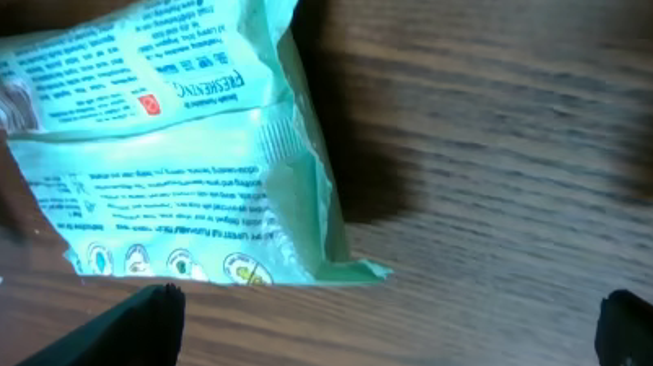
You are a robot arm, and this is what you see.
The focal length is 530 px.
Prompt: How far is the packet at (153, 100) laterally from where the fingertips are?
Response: 2.1 inches left

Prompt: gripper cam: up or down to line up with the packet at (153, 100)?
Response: up

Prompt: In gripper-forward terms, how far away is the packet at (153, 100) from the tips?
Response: around 1.4 inches

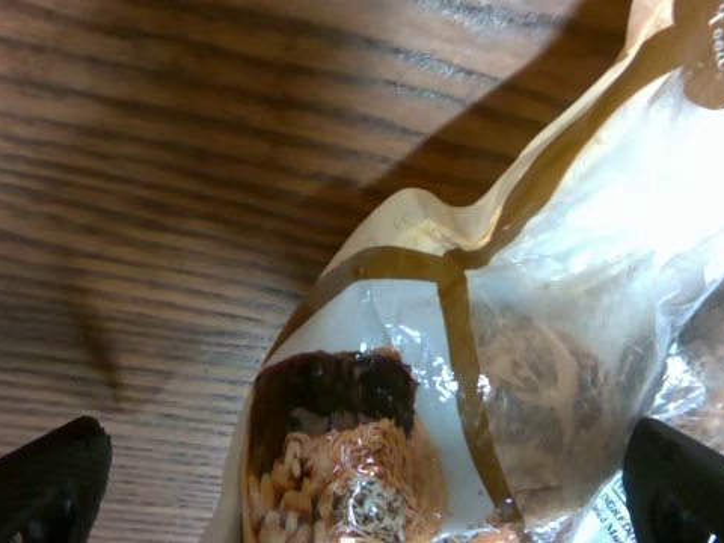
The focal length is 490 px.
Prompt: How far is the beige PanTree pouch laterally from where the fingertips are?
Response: 1.9 inches right

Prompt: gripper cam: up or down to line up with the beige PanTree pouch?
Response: up

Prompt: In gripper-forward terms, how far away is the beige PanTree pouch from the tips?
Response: around 0.4 inches

